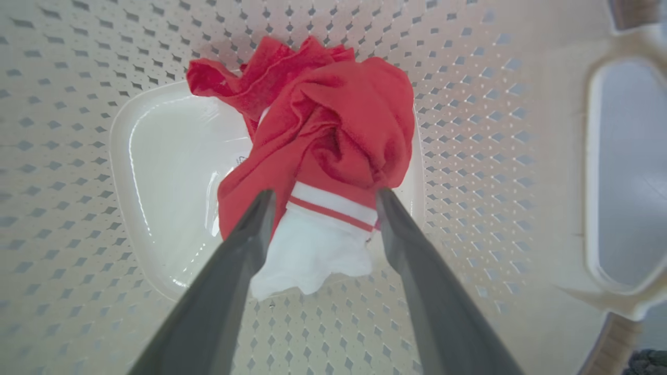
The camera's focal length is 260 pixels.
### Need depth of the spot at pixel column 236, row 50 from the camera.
It's about 17.4 cm away.

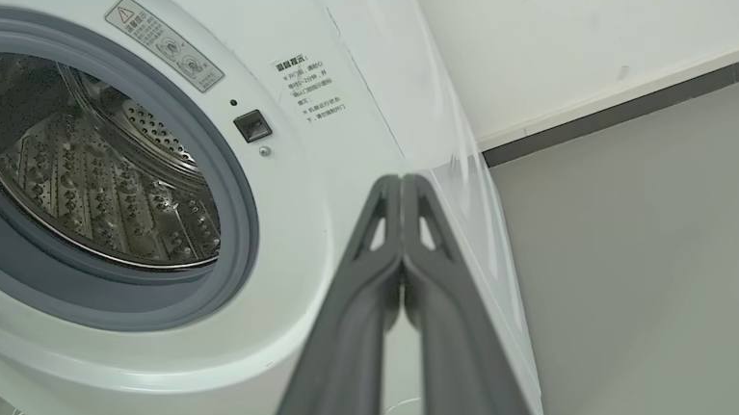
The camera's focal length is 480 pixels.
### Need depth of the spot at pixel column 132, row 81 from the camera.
It's about 35.0 cm away.

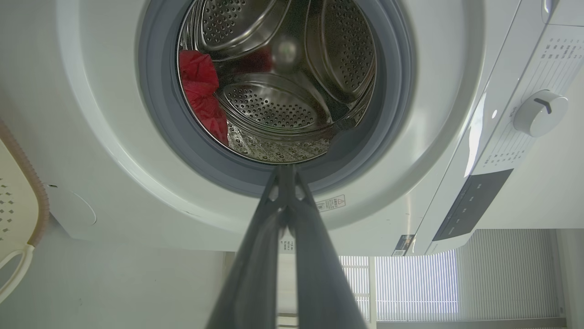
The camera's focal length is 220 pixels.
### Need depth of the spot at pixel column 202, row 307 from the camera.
It's about 118.9 cm away.

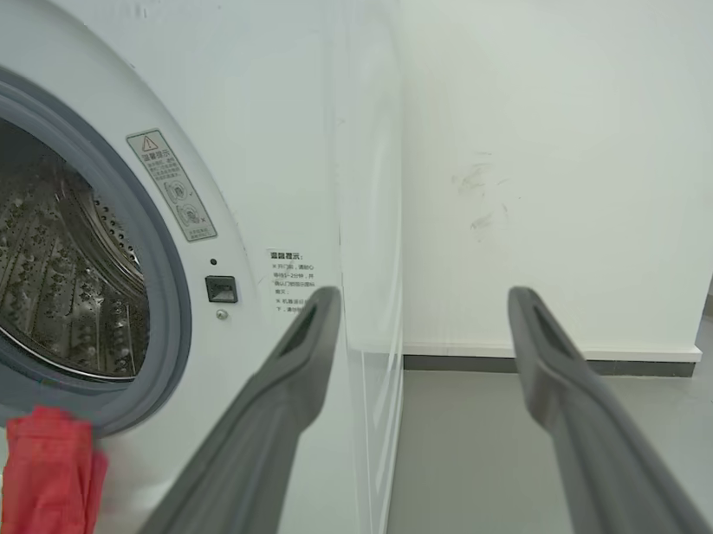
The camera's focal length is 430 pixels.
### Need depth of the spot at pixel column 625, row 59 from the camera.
It's about 72.6 cm away.

